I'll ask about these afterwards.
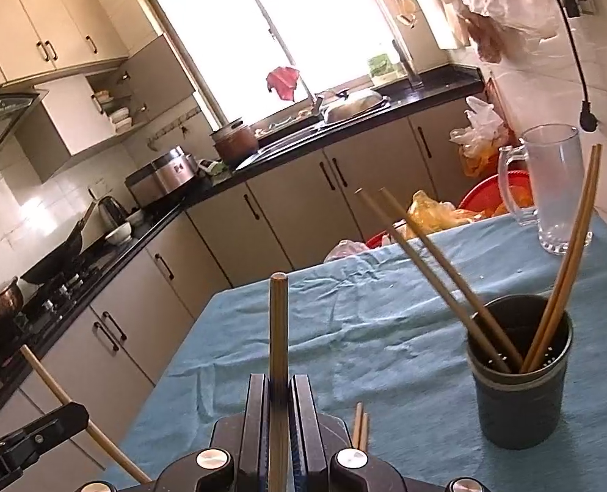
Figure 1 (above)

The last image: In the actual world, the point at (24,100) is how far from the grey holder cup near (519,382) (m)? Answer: 1.64 m
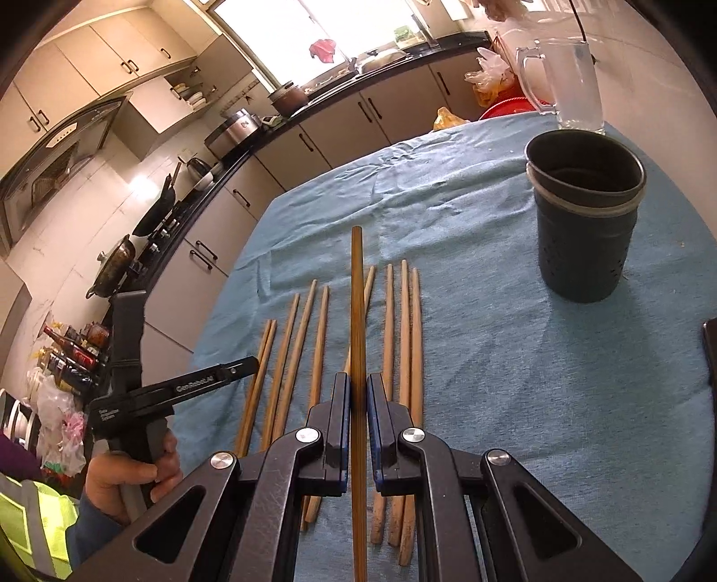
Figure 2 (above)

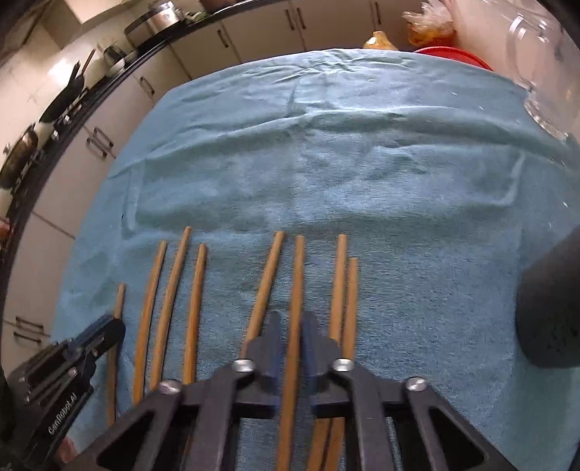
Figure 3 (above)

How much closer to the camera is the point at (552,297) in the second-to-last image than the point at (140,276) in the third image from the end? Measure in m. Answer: 1.17 m
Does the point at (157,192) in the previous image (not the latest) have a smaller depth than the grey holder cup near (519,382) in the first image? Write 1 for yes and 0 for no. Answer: 0
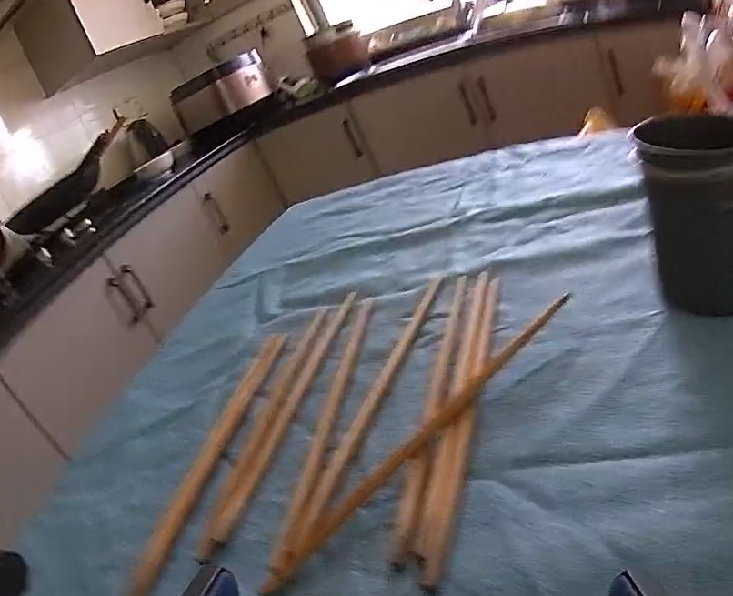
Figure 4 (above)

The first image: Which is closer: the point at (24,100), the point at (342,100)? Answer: the point at (24,100)
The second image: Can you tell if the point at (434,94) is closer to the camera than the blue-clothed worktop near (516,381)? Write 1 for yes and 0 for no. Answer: 0
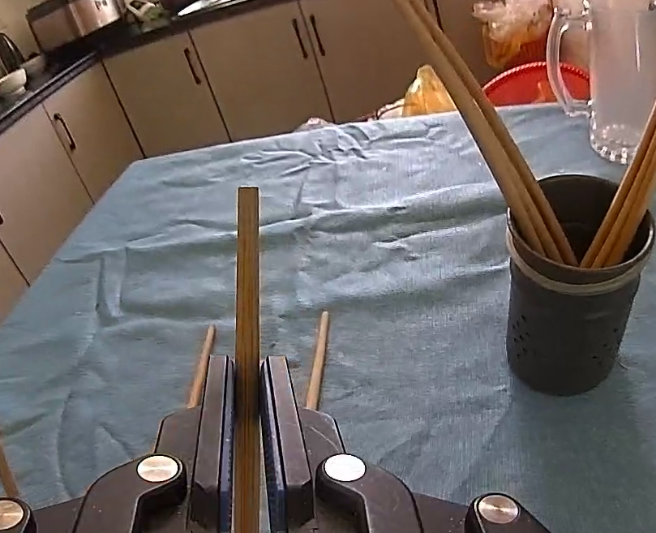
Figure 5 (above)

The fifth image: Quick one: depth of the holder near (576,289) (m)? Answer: 0.21 m
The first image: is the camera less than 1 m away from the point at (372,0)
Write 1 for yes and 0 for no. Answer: 0
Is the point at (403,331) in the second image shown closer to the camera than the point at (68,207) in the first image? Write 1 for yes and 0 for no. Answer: 1
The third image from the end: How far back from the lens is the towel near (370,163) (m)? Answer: 0.16 m
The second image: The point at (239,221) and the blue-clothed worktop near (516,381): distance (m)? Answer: 1.37 m
